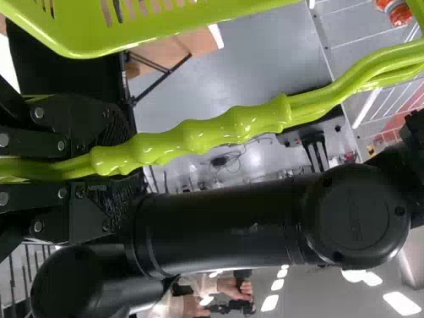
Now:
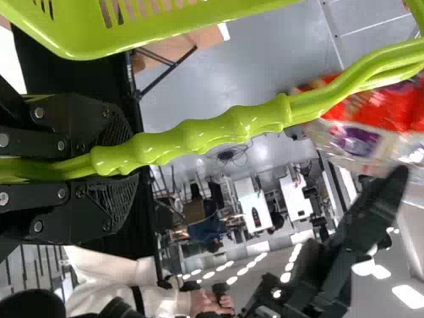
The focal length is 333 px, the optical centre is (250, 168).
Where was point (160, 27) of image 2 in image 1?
moved
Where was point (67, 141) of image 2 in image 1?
on the gripper
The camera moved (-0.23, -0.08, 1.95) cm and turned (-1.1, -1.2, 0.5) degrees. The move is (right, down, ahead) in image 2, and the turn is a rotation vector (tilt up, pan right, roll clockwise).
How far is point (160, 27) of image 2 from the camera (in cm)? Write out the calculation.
Same point in image 1: it moved, so can't triangulate
Depth by eye: about 30.5 cm
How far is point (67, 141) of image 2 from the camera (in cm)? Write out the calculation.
Same point in image 1: it moves with the camera, so can't triangulate
Depth by eye: about 14.0 cm
